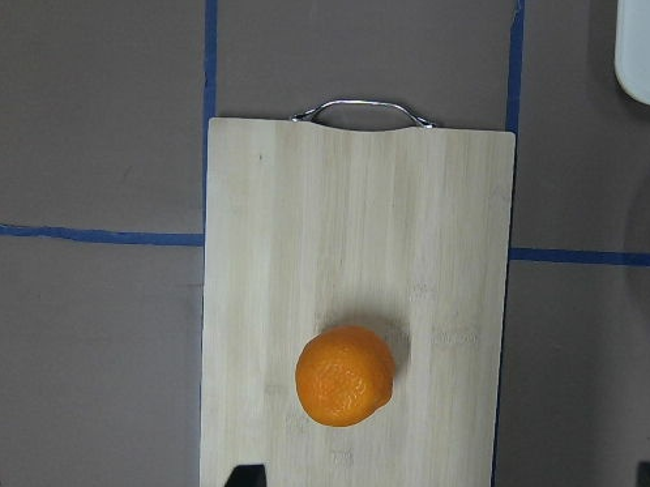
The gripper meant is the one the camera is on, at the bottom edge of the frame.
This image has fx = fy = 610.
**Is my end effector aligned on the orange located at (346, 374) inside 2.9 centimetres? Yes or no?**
no

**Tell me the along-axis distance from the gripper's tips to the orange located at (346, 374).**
255 millimetres

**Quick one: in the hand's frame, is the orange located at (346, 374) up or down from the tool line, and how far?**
49 millimetres down

